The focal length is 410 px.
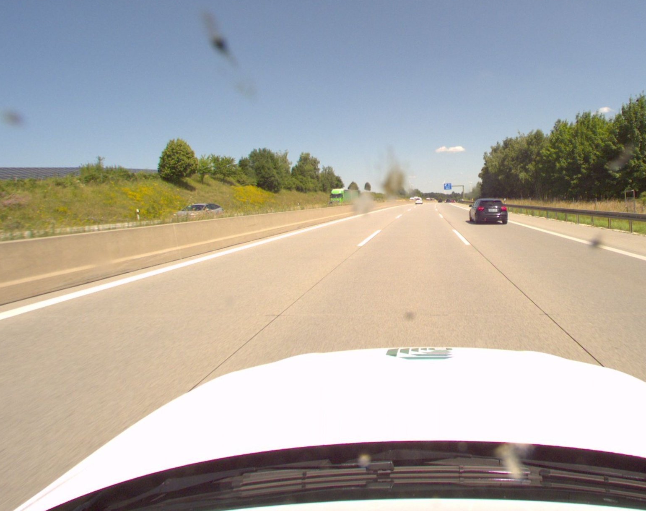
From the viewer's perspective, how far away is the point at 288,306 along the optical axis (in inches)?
244

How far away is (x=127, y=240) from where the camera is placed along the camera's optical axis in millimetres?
9979

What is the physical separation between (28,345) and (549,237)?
45.8ft

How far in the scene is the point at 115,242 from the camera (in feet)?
31.6

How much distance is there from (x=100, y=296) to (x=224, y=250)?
5.75m

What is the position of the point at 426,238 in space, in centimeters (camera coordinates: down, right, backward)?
(-60, 385, -1468)

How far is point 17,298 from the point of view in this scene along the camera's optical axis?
7578 millimetres

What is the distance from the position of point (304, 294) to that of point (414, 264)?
3.26 meters

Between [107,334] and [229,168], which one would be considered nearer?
[107,334]

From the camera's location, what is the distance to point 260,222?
17.0 meters

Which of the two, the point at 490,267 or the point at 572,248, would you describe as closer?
the point at 490,267

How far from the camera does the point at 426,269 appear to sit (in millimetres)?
8498

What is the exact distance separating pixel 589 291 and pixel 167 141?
2630 inches

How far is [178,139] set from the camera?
65072mm

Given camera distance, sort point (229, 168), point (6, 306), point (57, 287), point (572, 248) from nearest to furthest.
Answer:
point (6, 306) < point (57, 287) < point (572, 248) < point (229, 168)

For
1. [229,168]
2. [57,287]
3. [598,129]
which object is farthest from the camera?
[229,168]

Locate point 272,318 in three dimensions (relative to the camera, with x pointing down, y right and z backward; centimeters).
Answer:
(75, -57, -561)

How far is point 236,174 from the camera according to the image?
8323 centimetres

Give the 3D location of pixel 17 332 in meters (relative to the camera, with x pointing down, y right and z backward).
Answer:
(0.79, -3.33, -5.70)

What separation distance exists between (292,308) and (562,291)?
13.7ft

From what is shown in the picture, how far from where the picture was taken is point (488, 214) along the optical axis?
64.1ft

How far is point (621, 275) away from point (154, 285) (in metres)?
8.60

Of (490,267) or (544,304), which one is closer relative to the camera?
(544,304)
